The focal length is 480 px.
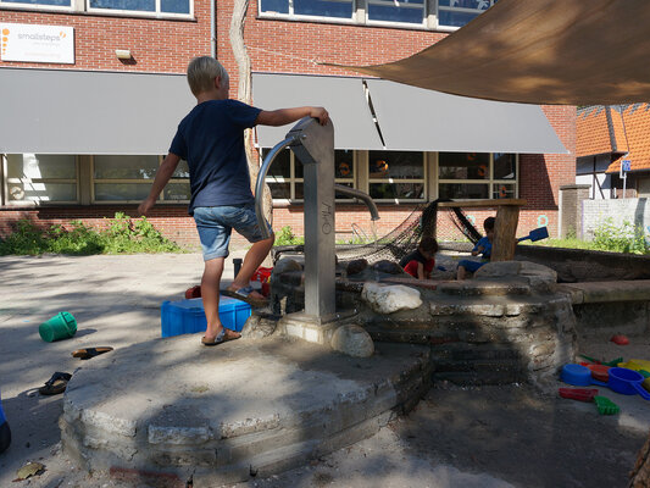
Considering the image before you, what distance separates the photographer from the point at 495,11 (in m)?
3.82

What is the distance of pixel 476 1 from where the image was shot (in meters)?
14.1

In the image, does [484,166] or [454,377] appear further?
[484,166]

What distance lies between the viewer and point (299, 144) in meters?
2.63

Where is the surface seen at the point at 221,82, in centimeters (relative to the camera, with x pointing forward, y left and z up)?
(285, 62, 97)

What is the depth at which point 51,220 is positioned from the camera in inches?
432

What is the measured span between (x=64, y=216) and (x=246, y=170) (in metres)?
9.94

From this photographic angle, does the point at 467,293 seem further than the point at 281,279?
No

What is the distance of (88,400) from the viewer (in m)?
2.10

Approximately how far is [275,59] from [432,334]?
10.6 metres

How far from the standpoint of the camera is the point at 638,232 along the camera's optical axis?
1066cm

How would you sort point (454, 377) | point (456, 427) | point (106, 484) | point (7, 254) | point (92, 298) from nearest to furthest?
point (106, 484), point (456, 427), point (454, 377), point (92, 298), point (7, 254)

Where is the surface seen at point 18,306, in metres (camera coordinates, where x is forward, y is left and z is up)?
(5.25, 3.45, -0.71)

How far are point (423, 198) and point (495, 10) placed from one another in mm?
9603

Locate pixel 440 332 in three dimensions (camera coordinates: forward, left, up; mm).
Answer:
(2970, -713, -546)

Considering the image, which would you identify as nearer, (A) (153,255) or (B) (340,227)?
(A) (153,255)

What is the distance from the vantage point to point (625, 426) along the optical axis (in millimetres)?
2495

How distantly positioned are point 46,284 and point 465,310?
6.13m

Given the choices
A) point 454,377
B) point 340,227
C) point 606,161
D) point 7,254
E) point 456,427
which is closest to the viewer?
point 456,427

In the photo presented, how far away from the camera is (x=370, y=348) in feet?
8.76

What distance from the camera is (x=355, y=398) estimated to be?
218 centimetres

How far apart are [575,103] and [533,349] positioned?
328 centimetres

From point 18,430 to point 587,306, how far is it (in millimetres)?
4073
